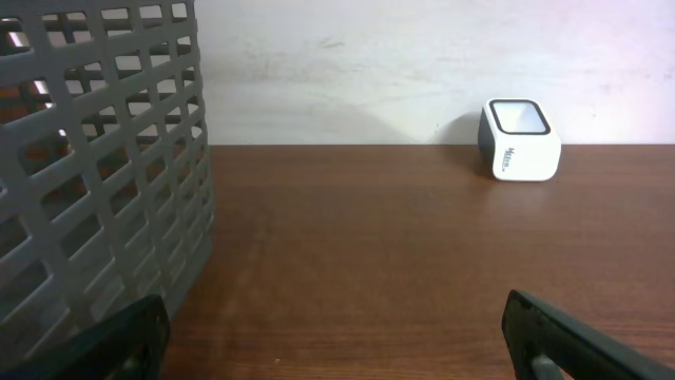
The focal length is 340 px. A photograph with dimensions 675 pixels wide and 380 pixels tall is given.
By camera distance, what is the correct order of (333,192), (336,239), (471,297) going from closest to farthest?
(471,297) < (336,239) < (333,192)

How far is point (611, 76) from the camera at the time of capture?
0.549 m

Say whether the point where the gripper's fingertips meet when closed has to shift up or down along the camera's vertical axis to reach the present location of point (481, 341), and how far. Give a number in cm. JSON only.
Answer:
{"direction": "down", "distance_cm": 8.7}

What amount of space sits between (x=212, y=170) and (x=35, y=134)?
41.5cm

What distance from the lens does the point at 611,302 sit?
0.304 meters

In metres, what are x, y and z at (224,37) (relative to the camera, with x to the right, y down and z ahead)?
(-0.186, -0.246, 0.549)

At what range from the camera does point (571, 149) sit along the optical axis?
590mm

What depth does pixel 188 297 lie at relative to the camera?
318 mm

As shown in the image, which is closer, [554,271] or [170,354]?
[170,354]

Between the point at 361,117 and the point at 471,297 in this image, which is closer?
the point at 471,297

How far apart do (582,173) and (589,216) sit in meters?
0.124

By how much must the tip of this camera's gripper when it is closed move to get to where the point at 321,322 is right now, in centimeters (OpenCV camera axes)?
(-1.5, 7.8, 19.6)

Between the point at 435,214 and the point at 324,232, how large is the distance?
0.141 m

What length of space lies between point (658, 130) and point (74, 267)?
32.18 inches

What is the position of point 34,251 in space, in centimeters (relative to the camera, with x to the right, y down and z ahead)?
(-12.8, 2.6, 14.3)

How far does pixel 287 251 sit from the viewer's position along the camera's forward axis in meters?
0.372

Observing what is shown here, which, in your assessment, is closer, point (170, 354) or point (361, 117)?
point (170, 354)

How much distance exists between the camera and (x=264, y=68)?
570 millimetres

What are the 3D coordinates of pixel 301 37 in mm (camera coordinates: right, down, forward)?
(-61, -244, 544)

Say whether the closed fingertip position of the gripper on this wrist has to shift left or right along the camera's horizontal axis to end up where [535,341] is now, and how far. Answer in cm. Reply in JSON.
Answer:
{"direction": "right", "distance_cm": 4.7}

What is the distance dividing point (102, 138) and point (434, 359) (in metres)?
0.264

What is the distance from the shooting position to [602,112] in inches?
22.78

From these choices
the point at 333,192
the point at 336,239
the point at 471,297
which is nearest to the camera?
the point at 471,297

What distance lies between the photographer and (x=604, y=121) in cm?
58.7

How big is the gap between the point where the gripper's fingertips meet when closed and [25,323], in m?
0.140

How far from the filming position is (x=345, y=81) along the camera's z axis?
57.6 cm

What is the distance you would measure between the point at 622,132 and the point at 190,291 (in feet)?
2.364
